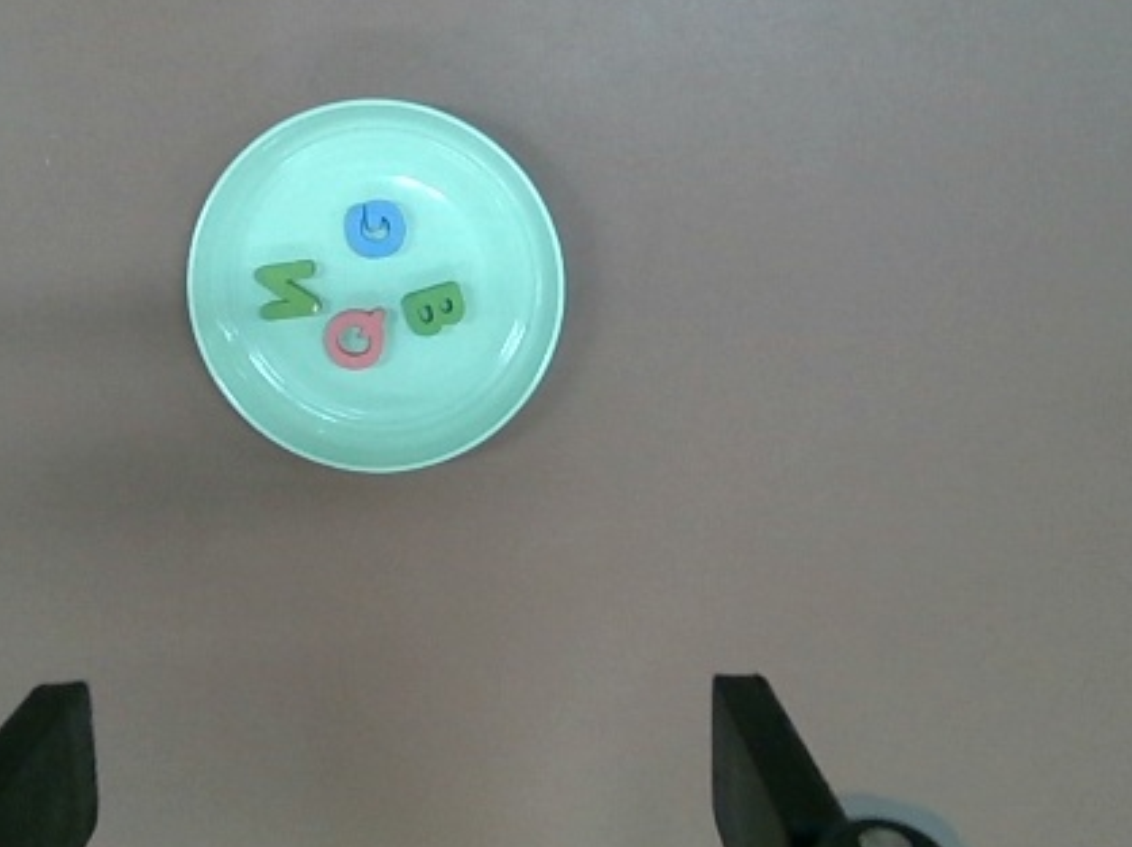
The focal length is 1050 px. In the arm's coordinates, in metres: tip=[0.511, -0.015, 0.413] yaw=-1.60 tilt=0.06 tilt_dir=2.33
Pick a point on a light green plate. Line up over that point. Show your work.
Light green plate: pixel (377, 350)
Going straight down, the gripper lands at: (478, 302)
Offset right in the picture ~ -0.056 m
Offset up in the picture ~ -0.026 m
Picture right, in the arm's axes = (cos(yaw), sin(yaw)) = (cos(-1.60), sin(-1.60)) = (-0.029, -1.000)
Picture up, in the arm's axes = (-sin(yaw), cos(yaw)) = (1.000, -0.029)
Move = offset right * picture right + offset up * picture up = -0.056 * (-0.029, -1.000) + (-0.026) * (1.000, -0.029) = (-0.024, 0.057) m
Goal = tip + move = (0.511, -0.015) + (-0.024, 0.057) = (0.487, 0.042) m
Distance to move = sqrt((-0.024)**2 + 0.057**2) = 0.062 m
Lined up already (within 0.02 m)? 0.062 >= 0.02, so no
